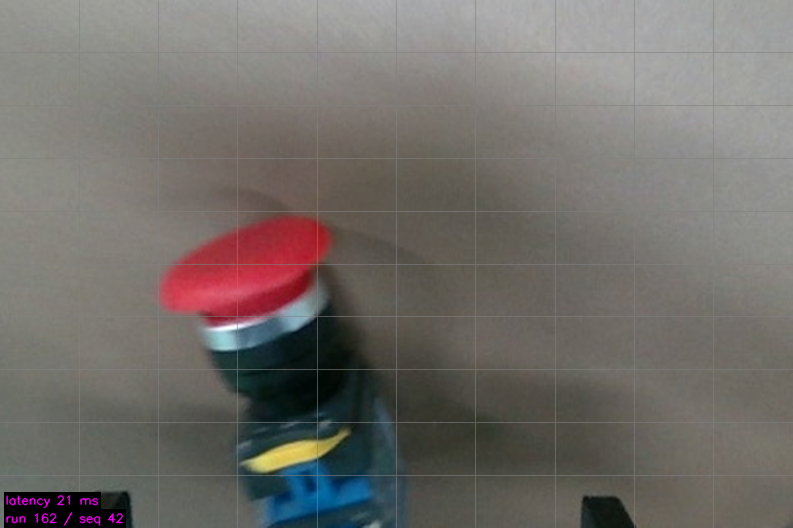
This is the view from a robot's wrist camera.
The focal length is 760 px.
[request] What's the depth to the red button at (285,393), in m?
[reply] 0.171
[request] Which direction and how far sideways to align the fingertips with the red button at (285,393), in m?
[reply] 0.017 left
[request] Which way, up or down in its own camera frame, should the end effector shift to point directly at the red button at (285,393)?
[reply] up
